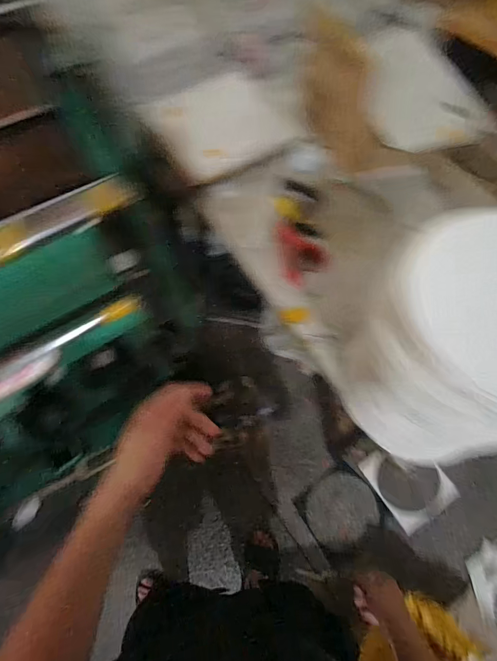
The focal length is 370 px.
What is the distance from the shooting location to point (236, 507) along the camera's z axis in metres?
1.387

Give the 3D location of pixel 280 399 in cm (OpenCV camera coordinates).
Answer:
(12.3, 26.9, 147.4)

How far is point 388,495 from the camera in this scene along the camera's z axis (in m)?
1.415

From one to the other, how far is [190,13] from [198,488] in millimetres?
2103

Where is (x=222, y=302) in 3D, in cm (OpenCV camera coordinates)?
(-10.1, -10.9, 143.6)

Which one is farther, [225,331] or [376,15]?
[376,15]

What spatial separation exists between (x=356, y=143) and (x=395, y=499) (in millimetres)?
1227

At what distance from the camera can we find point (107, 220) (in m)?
1.117

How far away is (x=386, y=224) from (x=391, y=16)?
130.0 centimetres

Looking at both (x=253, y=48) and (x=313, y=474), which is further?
(x=253, y=48)

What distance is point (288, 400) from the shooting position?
4.841 feet

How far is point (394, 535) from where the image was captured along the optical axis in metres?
1.375

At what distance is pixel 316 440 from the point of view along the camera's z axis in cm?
144.8

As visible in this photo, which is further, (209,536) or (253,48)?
(253,48)

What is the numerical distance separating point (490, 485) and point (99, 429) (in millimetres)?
1439

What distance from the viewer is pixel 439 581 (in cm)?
131.0

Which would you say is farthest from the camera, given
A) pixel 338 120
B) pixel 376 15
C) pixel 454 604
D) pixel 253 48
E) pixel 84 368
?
pixel 253 48

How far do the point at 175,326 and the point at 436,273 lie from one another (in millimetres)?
954

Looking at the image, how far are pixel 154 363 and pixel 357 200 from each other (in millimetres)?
829

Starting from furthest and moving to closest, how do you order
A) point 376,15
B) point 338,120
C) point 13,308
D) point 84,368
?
1. point 376,15
2. point 84,368
3. point 338,120
4. point 13,308

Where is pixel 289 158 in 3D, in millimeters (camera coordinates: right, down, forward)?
(111, -471, 1018)

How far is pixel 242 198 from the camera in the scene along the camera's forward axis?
1038mm

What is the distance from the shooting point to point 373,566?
4.359 ft
